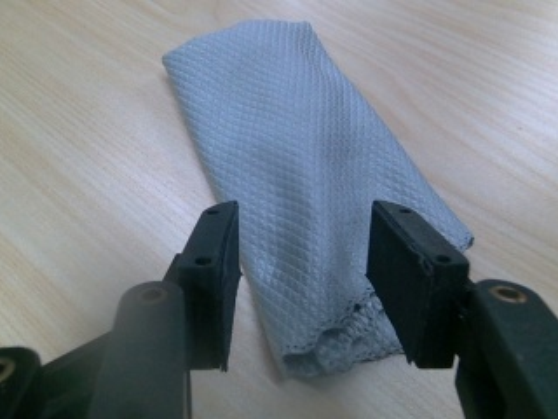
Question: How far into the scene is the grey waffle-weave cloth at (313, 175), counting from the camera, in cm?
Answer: Somewhere near 12.7 cm.

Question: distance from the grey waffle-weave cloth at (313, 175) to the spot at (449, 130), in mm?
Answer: 77 mm or so.

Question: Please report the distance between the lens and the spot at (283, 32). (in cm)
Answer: Around 16.2 cm.

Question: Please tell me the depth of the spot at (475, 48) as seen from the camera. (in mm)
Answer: It's 192 mm away.

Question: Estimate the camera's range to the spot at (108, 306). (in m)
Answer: Maybe 0.120 m.

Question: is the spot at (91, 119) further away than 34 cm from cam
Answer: no

